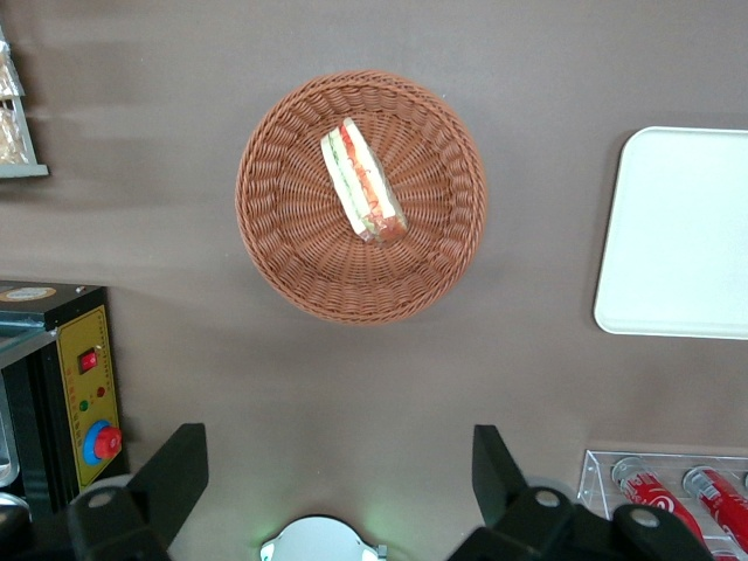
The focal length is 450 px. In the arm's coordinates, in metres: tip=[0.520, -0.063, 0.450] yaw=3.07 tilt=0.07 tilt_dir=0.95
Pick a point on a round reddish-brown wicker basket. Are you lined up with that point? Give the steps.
Round reddish-brown wicker basket: at (281, 246)
Where the gripper would land: (378, 250)
Error right in the image ≈ -0.124 m
Error up in the image ≈ 0.008 m
Image right, in the arm's axes = (cos(yaw), sin(yaw)) = (cos(3.07), sin(3.07)) = (-0.997, 0.072)
Image up, in the arm's axes = (-sin(yaw), cos(yaw)) = (-0.072, -0.997)
Move = error right · image right + error up · image up = -0.124 · (-0.997, 0.072) + 0.008 · (-0.072, -0.997) = (0.123, -0.017) m
New position = tip + move = (0.520, -0.063) + (0.123, -0.017) = (0.643, -0.080) m
Distance to move = √(0.123² + (-0.017)²) = 0.124 m
Lined up (within 0.02 m)? 0.124 ≥ 0.02, so no
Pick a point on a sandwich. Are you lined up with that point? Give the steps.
Sandwich: at (362, 182)
Where the gripper would land: (378, 250)
Error right in the image ≈ -0.012 m
Error up in the image ≈ 0.085 m
Image right, in the arm's axes = (cos(yaw), sin(yaw)) = (cos(3.07), sin(3.07)) = (-0.997, 0.072)
Image up, in the arm's axes = (-sin(yaw), cos(yaw)) = (-0.072, -0.997)
Move = error right · image right + error up · image up = -0.012 · (-0.997, 0.072) + 0.085 · (-0.072, -0.997) = (0.006, -0.086) m
New position = tip + move = (0.520, -0.063) + (0.006, -0.086) = (0.526, -0.149) m
Distance to move = √(0.006² + (-0.086)²) = 0.086 m
Lined up (within 0.02 m)? 0.086 ≥ 0.02, so no
